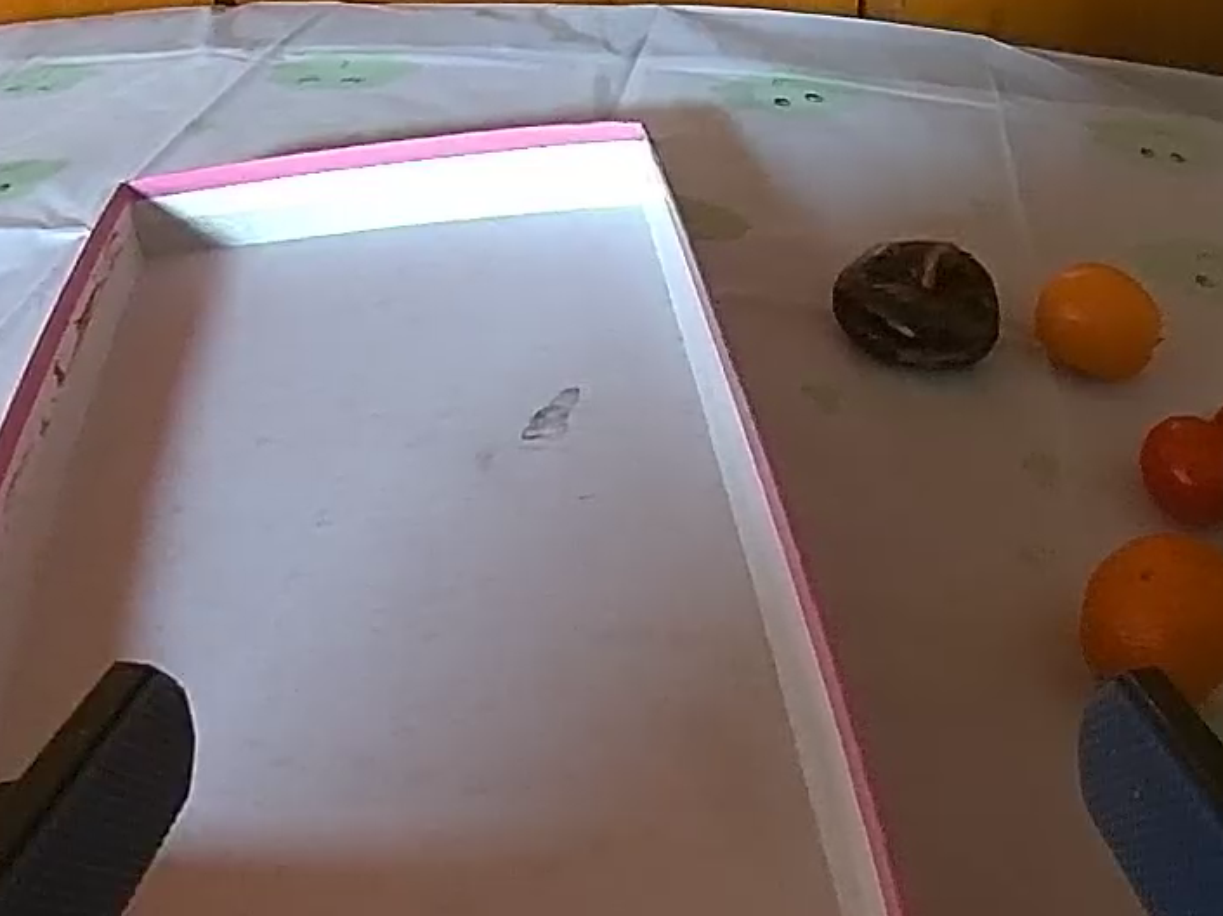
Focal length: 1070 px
The real-world width of the dark fruit located at 906,300 is close to 5 centimetres.
Along the camera's viewing axis, the dark fruit located at 906,300 is 30 centimetres out.
Comparing the pink tray with the small orange located at 1166,599, the object at greater depth is the pink tray.
